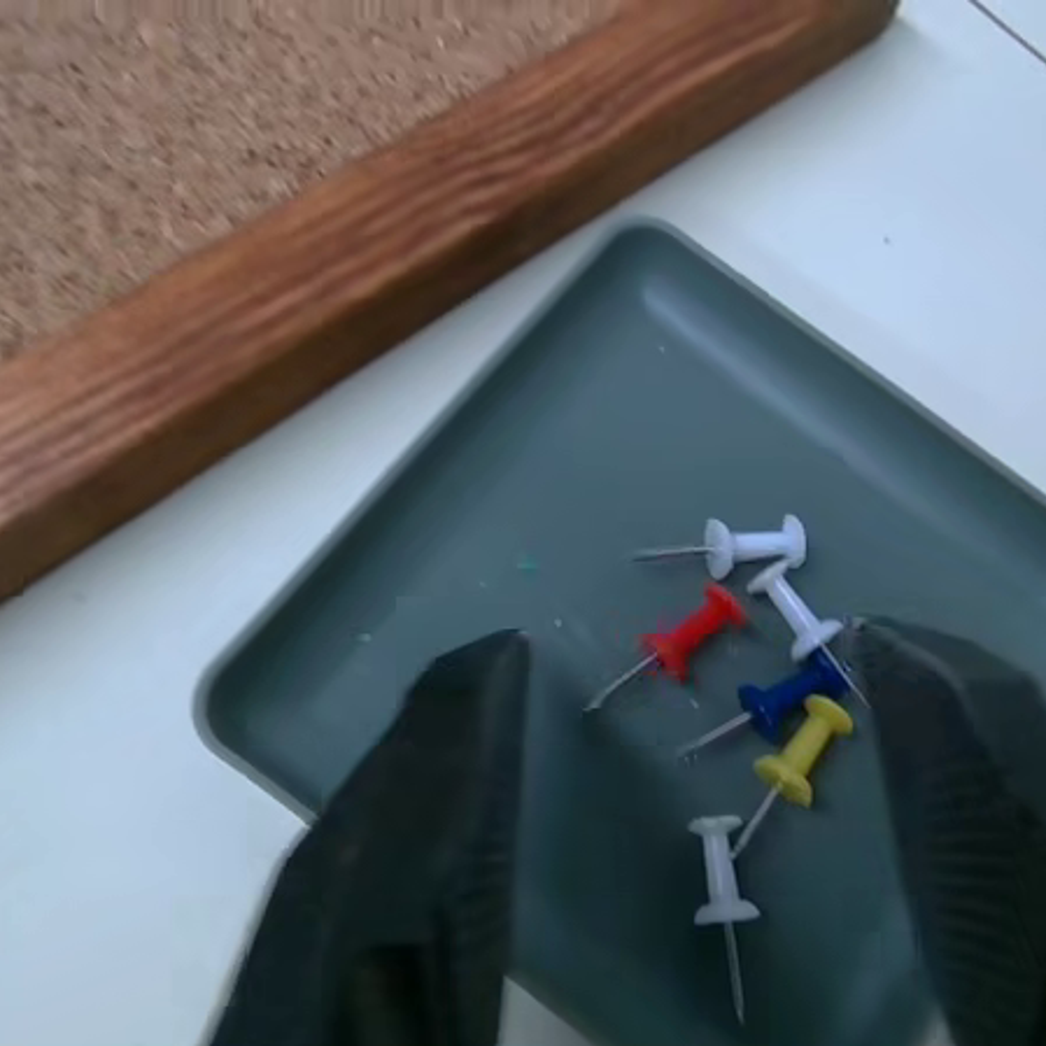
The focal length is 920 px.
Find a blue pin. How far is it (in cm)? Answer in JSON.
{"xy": [783, 697], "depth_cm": 12.0}
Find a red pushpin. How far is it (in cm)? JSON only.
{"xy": [721, 611], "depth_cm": 12.3}
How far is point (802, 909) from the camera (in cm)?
11.5
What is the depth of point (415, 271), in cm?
12.1
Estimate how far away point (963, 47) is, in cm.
16.5
